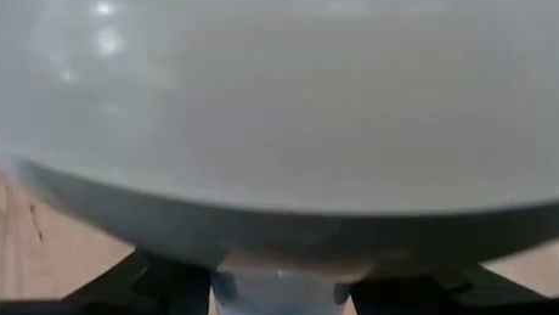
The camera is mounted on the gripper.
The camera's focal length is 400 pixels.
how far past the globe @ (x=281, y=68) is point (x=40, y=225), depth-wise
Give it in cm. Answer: 9.4
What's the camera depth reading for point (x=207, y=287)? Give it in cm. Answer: 8.4
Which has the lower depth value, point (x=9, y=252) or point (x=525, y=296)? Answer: point (x=525, y=296)
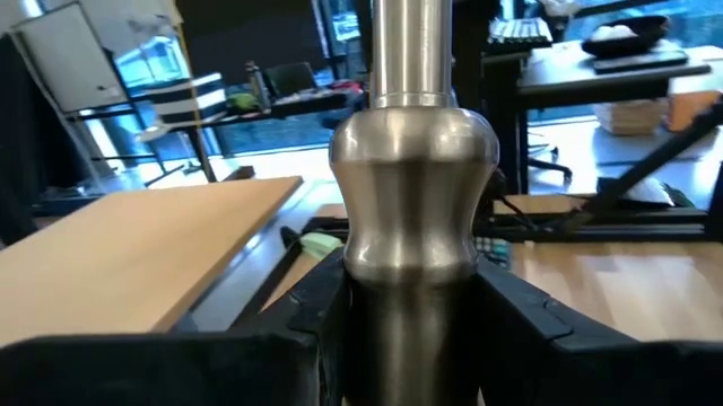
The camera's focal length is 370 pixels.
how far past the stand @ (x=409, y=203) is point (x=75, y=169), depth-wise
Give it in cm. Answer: 306.0
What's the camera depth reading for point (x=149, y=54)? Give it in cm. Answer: 290.5
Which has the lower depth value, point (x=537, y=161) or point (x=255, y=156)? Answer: point (x=537, y=161)
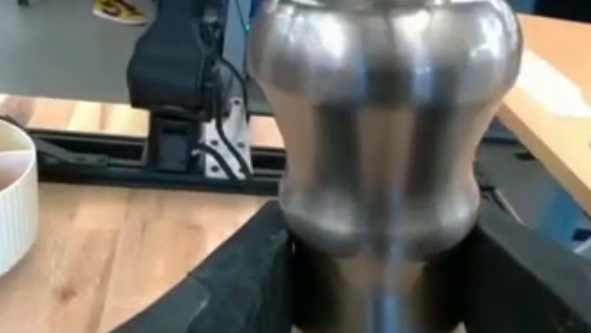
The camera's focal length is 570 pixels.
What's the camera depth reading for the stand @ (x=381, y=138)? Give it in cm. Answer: 7.5
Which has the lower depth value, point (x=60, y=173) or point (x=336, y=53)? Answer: point (x=336, y=53)
